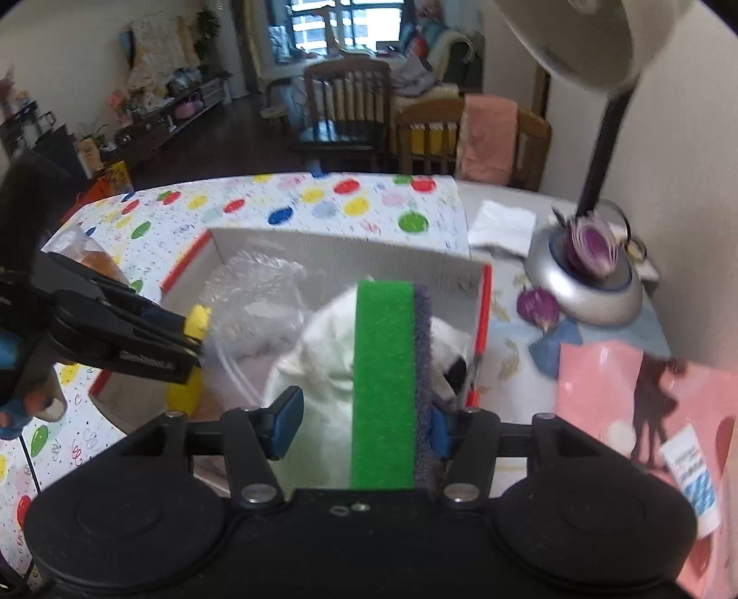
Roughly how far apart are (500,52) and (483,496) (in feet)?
6.84

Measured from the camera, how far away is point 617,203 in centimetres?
50.0

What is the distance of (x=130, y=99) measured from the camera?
2345 millimetres

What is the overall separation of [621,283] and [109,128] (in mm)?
3792

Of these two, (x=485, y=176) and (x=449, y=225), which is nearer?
(x=449, y=225)

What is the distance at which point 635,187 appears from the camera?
0.43 meters

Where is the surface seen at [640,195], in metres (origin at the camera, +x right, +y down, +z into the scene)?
(0.477, -0.203, 0.420)

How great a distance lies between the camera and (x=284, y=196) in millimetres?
553

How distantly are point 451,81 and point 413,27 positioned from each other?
8.516ft

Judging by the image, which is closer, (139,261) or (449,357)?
(449,357)

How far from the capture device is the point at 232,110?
352.6cm

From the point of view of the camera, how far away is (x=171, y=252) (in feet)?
1.60

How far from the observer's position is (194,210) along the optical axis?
0.56m

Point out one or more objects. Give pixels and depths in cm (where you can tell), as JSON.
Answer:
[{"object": "green sponge", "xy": [383, 383]}, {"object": "white napkin", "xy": [503, 226], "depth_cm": 45.4}, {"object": "small tube", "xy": [692, 479]}, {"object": "pink bag", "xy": [646, 406], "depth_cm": 25.2}]

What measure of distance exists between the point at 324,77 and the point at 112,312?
6.002 feet

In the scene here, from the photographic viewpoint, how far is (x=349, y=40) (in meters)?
3.64

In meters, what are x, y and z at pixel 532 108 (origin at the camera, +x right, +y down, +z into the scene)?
(0.990, -1.205, 1.579)

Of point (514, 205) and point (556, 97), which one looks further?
point (556, 97)
